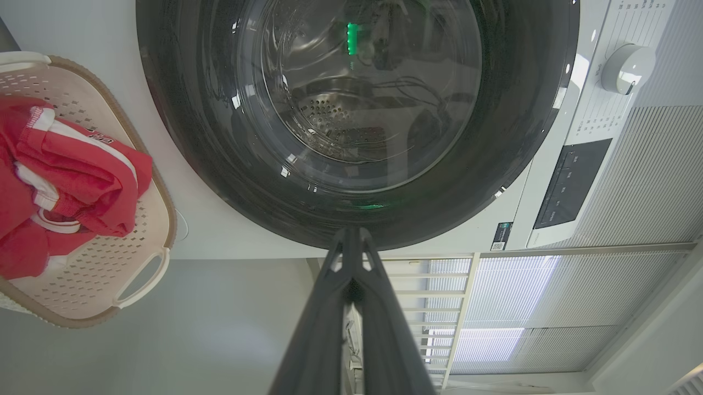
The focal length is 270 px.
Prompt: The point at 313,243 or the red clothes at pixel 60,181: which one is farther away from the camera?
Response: the point at 313,243

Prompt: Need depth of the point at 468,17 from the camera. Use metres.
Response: 0.288 metres

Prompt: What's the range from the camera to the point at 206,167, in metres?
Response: 0.367 metres

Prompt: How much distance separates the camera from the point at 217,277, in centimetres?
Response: 79.4 centimetres

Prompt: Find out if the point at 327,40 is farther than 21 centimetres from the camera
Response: yes

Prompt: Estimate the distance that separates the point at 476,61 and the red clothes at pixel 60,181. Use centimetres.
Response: 49.9 centimetres

